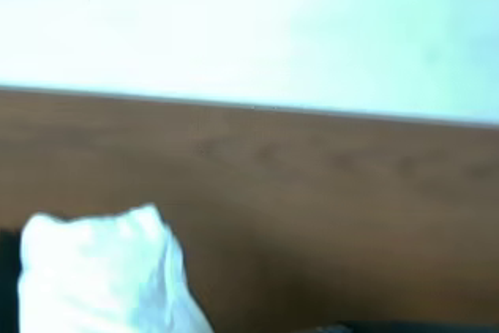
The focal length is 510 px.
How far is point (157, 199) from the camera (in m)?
0.71
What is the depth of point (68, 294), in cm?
53.5
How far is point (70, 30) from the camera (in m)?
0.73
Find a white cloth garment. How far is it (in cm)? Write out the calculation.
Pixel: (111, 316)
Edge pixels: (19, 316), (195, 303)
Apparent span = sqrt((195 - 19)^2 + (316 - 303)^2) = 176 px
Actual span ≈ 19.4 cm
Distance = focal length * actual span / apparent span = 510 * 19.4 / 176 = 56.2 cm
